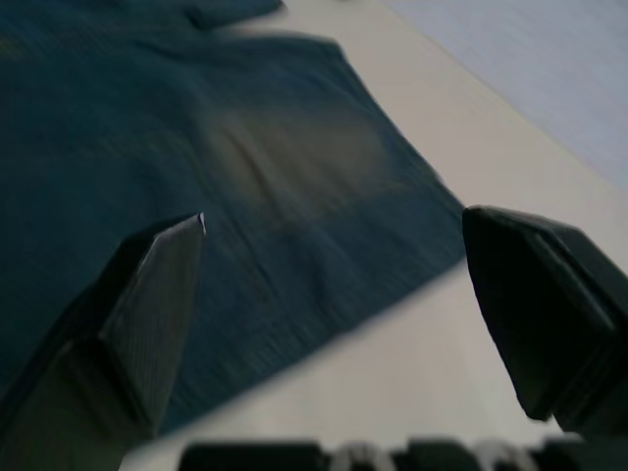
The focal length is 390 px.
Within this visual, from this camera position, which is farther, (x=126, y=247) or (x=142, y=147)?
(x=142, y=147)

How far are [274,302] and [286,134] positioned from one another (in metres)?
0.151

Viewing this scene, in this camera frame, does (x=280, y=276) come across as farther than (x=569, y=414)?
Yes

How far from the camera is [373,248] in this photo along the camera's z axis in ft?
0.888

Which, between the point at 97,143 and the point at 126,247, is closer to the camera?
the point at 126,247

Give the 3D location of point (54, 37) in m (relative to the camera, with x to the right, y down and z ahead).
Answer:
(-0.183, -0.138, 0.277)

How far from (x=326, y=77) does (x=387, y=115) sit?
76 mm

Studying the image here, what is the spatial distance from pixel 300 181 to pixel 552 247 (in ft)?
0.740

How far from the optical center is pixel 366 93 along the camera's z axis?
0.427m

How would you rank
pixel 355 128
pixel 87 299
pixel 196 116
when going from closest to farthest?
pixel 87 299
pixel 196 116
pixel 355 128

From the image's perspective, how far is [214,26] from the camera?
0.377 m

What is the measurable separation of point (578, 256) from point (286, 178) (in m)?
0.228

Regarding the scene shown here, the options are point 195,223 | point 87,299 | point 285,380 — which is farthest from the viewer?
point 285,380

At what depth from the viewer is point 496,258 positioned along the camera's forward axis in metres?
0.083

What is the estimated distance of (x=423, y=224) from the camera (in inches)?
12.31

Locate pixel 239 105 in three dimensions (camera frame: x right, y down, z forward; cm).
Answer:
(-5.6, -9.9, 30.8)

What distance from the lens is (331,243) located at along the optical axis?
258 mm

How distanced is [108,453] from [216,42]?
366 mm

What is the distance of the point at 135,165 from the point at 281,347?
0.460ft

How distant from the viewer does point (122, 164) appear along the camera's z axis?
0.233 meters

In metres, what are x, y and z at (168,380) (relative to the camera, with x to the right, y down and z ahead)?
(-0.029, 0.030, 0.077)

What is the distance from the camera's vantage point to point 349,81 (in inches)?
16.77

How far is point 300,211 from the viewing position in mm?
266
